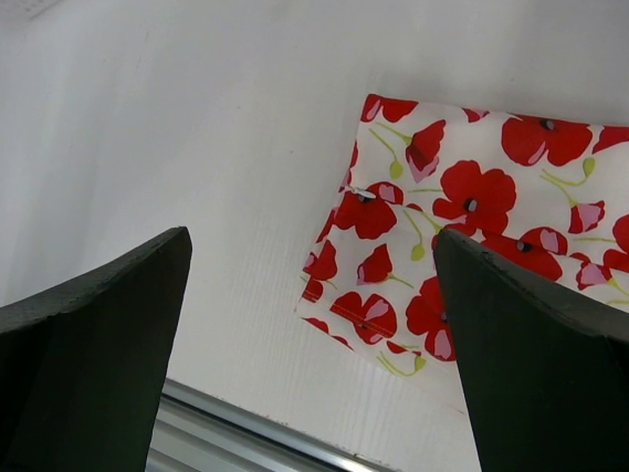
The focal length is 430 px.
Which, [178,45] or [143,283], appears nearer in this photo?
[143,283]

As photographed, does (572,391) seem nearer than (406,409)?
Yes

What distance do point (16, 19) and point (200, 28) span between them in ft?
0.82

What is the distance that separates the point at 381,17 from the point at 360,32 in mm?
21

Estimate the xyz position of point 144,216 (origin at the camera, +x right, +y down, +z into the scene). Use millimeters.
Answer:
(-174, -22, 438)

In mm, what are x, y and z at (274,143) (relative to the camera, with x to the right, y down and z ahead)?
(-38, -87, 399)

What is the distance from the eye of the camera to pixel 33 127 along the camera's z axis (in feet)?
1.62

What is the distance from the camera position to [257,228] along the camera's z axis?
399 millimetres

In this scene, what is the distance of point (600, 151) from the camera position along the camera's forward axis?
291mm

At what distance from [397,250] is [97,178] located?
1.078 ft

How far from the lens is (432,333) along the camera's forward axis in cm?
32.3

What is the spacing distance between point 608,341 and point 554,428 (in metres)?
0.03

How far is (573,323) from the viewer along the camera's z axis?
3.13 inches

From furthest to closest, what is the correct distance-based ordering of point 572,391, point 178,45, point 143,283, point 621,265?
1. point 178,45
2. point 621,265
3. point 143,283
4. point 572,391

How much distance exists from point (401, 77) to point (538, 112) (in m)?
0.11

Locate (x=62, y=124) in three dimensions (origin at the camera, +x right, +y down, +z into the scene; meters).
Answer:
(-0.287, -0.127, 0.483)

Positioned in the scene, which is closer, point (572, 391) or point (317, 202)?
point (572, 391)

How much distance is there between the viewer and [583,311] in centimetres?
8.7

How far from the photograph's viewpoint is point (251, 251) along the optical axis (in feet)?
1.31

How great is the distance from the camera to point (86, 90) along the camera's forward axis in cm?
47.6

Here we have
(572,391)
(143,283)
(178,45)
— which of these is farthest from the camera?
(178,45)

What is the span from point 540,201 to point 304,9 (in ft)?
0.84

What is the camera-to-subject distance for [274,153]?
399mm
